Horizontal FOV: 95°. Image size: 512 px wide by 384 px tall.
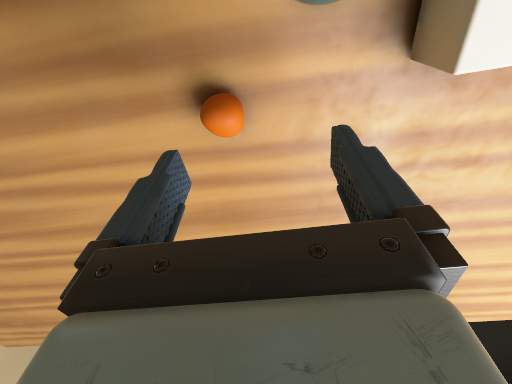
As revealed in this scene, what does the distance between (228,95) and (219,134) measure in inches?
1.36

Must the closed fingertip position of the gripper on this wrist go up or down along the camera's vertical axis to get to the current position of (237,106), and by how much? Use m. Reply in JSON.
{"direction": "up", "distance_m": 0.052}

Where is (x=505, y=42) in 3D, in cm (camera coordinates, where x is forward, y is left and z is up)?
(14.4, -15.3, 9.2)

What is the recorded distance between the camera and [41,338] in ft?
1.984

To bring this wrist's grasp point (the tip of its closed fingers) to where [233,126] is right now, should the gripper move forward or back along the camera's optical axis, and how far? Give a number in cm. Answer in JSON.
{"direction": "forward", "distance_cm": 5.3}

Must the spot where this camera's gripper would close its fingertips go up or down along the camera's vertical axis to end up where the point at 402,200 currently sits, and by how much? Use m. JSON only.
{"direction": "down", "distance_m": 0.025}

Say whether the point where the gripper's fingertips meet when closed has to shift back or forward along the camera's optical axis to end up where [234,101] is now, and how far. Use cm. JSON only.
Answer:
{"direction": "forward", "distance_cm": 5.2}

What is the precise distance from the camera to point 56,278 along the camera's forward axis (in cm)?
42.6

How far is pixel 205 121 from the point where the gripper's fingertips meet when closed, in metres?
0.078

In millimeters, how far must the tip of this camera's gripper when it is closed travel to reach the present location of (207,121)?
75

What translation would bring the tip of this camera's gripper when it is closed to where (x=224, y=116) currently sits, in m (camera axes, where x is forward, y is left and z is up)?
(0.045, 0.026, 0.041)

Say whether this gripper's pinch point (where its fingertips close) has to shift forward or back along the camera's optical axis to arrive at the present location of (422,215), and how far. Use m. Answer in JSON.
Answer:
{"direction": "back", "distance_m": 0.078}

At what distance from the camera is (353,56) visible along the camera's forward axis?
201mm

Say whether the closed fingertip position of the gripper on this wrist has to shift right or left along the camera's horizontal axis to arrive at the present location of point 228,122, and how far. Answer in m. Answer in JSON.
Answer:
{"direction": "left", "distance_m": 0.023}

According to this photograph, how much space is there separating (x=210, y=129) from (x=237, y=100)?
0.035 m

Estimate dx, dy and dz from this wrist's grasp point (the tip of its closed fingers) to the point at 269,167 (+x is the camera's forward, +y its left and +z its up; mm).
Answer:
(121, -16, 6)

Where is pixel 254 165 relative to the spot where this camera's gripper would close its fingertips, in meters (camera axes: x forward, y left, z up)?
(0.119, 0.001, 0.008)

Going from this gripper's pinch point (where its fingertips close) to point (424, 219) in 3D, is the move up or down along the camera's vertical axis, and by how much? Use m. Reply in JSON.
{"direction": "down", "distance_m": 0.031}

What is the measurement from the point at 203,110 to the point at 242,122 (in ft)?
0.116

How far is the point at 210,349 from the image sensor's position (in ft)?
0.152
